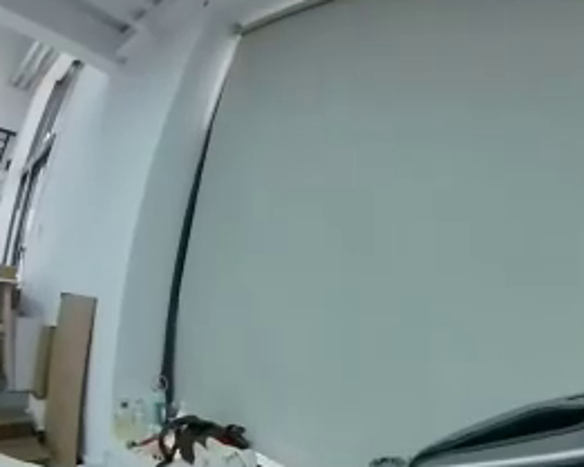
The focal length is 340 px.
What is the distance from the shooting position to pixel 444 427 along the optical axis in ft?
2.432

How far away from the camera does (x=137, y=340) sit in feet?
4.897

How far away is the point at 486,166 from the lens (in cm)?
92.6

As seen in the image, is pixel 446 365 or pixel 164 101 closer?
pixel 446 365

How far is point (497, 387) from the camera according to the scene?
2.291 feet

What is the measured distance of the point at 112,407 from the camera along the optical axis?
52.95 inches

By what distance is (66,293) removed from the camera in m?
1.986

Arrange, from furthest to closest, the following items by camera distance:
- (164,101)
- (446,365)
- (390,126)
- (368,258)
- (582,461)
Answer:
(164,101) > (390,126) > (368,258) > (446,365) > (582,461)

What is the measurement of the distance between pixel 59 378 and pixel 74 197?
3.846 ft

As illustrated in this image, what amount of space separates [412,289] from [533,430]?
865 millimetres

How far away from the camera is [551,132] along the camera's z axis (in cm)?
83.9

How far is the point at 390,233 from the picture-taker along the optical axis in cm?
104.4

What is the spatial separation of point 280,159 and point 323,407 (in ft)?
3.207

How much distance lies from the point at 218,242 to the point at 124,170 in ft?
2.333

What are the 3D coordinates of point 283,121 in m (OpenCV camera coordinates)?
(-0.044, -0.472, 1.519)

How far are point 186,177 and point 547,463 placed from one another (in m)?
1.828

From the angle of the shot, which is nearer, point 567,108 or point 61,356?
point 567,108

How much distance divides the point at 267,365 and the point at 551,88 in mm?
1317

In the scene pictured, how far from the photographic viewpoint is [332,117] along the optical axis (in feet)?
4.441

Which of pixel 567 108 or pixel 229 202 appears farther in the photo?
pixel 229 202

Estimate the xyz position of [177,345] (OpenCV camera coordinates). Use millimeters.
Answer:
(-557, 497, 1557)

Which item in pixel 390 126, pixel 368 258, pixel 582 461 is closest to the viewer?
pixel 582 461

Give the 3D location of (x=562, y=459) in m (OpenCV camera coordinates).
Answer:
(0.093, 0.072, 0.074)
